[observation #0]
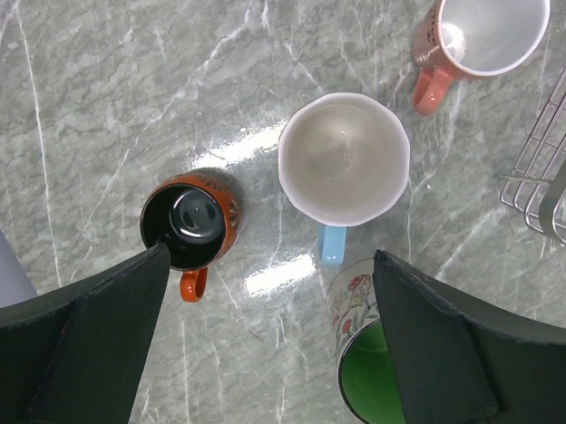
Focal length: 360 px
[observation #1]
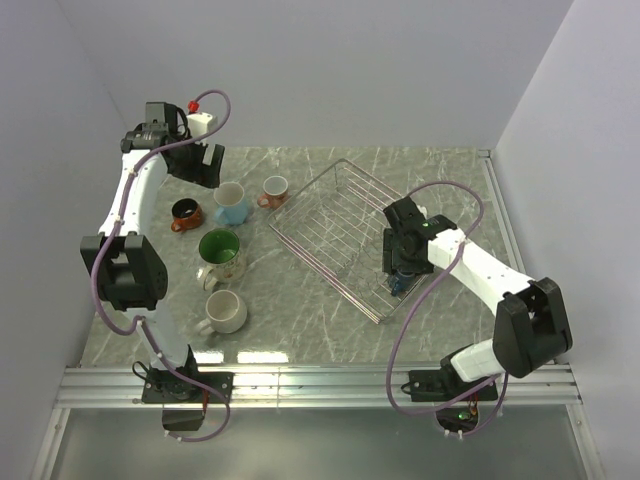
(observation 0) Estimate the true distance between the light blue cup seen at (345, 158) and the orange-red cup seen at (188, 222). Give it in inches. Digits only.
6.2

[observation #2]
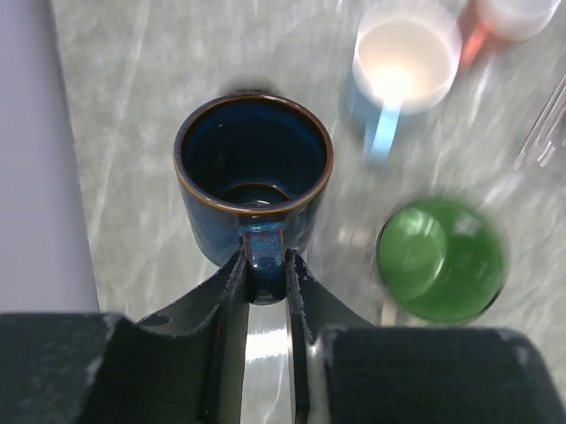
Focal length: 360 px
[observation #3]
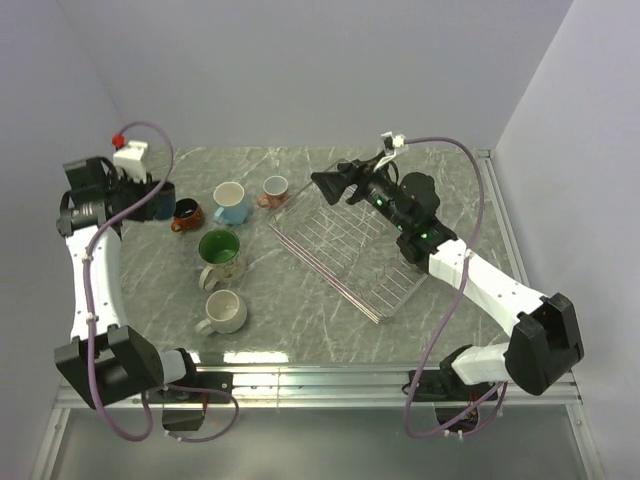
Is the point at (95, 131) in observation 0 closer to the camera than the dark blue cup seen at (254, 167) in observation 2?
no

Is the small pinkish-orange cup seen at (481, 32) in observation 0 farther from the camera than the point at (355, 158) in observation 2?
no

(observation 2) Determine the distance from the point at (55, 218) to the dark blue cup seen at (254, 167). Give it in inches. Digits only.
11.2

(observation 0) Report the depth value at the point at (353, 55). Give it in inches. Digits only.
12.2

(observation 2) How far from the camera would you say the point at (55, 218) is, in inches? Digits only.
14.5

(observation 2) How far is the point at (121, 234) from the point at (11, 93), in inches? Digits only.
6.7

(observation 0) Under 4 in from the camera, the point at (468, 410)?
yes

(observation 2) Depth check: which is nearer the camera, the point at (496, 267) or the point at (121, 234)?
point at (496, 267)

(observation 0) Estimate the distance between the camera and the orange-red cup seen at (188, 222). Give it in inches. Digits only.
13.1

